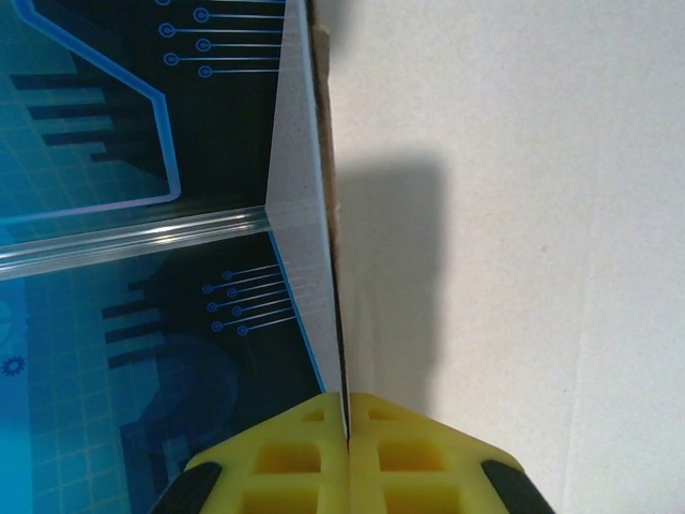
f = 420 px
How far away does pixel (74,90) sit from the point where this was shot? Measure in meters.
The depth is 0.497 m.
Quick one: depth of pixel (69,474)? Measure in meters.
The depth is 0.568 m.
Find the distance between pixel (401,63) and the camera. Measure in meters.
It's 0.275 m away.
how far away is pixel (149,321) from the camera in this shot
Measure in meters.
It's 0.692 m away.
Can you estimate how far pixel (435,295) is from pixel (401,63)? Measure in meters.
Somewhere around 0.158 m.
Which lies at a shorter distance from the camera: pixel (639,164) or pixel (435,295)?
Pixel (639,164) is the nearer one.
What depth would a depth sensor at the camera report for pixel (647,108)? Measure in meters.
Maybe 0.144 m.
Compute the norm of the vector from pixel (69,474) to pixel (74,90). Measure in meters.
My estimate is 0.505 m.
